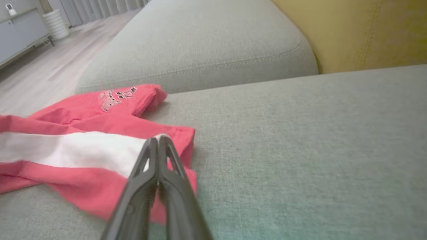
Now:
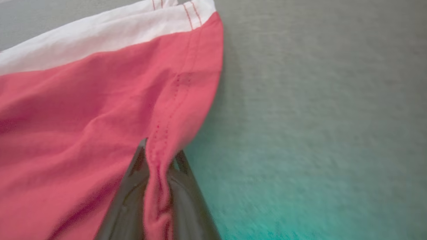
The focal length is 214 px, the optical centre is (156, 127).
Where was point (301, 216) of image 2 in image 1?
out of view
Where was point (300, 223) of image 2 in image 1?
out of view
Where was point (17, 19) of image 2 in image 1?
hidden
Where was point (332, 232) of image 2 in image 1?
out of view
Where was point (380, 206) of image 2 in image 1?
out of view
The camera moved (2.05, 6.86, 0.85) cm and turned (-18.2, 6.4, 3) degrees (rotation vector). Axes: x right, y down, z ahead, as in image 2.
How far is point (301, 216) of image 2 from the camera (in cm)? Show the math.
Match in image 1: out of view, so can't triangulate
Depth ≈ 7.8 cm
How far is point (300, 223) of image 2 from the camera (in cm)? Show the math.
Match in image 1: out of view, so can't triangulate
Depth ≈ 7.7 cm
